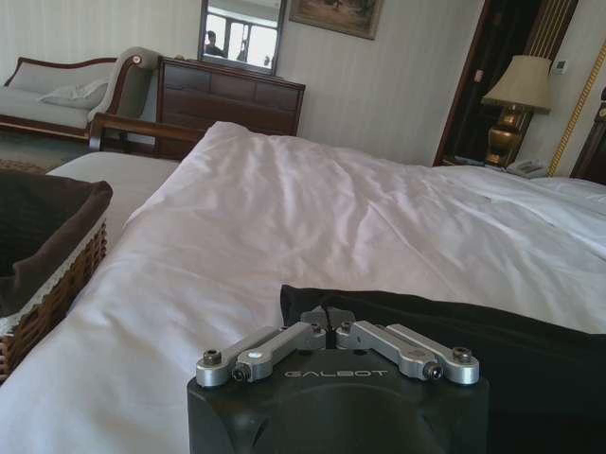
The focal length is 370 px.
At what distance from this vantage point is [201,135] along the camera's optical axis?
169.4 centimetres

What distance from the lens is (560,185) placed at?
187.1 centimetres

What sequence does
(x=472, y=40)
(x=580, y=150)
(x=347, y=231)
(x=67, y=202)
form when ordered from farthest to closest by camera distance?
(x=472, y=40), (x=580, y=150), (x=347, y=231), (x=67, y=202)

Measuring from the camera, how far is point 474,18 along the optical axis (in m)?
3.490

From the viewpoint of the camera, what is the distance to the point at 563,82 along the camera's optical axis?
245.9 cm

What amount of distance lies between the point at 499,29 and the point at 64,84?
383.9 cm

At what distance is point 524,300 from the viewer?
59.4cm

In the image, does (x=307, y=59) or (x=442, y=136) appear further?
(x=442, y=136)

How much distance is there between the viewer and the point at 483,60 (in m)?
3.492

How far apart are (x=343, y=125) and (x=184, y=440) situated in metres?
3.713

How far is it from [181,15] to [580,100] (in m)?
3.081

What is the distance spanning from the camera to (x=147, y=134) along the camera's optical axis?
1648mm

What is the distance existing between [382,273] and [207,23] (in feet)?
10.990

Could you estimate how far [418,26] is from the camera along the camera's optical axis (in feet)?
11.355

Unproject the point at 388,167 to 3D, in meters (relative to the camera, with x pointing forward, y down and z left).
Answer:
(1.602, -0.277, -0.360)

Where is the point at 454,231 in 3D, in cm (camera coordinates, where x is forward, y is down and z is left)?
(84.6, -0.3, -33.9)

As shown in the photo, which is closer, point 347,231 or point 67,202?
point 67,202

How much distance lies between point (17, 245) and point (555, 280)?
922mm

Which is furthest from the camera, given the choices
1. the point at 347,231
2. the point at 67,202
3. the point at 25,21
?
the point at 25,21

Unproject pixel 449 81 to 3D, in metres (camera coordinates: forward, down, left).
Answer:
(3.682, -1.493, -1.432)

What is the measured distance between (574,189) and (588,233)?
996mm

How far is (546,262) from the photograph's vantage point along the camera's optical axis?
2.634 ft

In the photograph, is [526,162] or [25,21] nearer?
[526,162]
